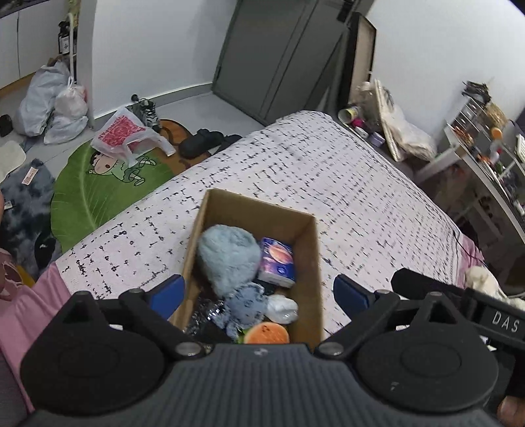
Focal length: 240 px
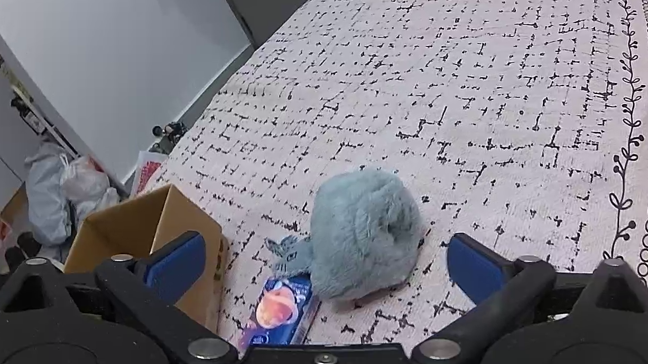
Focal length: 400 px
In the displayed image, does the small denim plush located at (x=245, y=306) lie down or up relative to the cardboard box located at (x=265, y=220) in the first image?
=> Down.
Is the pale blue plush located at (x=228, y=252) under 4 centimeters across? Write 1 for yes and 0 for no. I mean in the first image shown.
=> 0
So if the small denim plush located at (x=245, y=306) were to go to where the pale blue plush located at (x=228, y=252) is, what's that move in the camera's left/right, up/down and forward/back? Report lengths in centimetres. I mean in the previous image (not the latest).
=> Left by 1.9 centimeters, up by 6.1 centimeters, forward by 1.3 centimeters.
